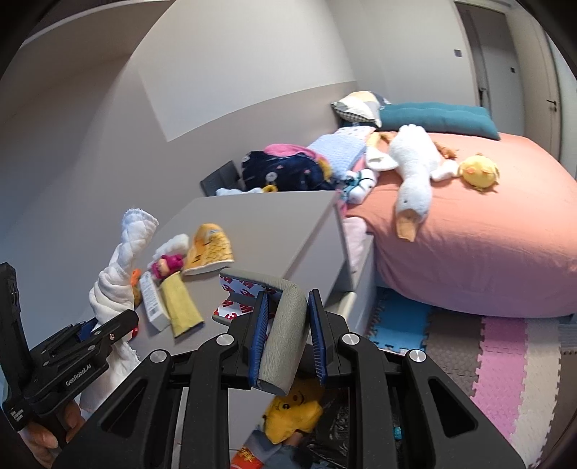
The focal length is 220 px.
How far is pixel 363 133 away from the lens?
1.362m

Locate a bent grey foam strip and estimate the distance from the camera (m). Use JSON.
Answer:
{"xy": [284, 342], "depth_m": 0.091}

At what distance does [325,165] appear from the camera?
760 millimetres

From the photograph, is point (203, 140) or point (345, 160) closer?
point (203, 140)

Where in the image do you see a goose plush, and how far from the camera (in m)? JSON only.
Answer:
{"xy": [411, 173], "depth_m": 0.776}

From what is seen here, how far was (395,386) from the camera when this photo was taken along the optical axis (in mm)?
62

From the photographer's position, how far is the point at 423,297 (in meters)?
0.812

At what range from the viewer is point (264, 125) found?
942 millimetres

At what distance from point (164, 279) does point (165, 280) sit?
0.120ft

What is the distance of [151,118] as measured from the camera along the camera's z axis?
50.5 cm

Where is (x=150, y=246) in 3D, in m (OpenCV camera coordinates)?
(-0.384, 0.013, 0.528)

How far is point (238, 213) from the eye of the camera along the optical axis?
492 millimetres

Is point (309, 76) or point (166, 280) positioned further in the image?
point (309, 76)

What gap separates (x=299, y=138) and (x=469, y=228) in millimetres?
1011

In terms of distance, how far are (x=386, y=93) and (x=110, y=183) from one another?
288.4cm

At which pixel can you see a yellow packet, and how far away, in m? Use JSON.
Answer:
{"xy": [180, 303], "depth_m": 0.295}

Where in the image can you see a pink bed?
(486, 235)

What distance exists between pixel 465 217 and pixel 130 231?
917 millimetres

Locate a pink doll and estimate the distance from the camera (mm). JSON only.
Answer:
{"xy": [166, 265], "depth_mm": 362}

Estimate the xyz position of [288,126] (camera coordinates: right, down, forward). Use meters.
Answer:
(0.000, -0.632, 1.098)

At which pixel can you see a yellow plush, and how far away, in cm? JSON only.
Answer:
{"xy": [292, 411], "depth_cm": 64.9}

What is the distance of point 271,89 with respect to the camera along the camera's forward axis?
0.944 metres

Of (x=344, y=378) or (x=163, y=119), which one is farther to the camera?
(x=163, y=119)
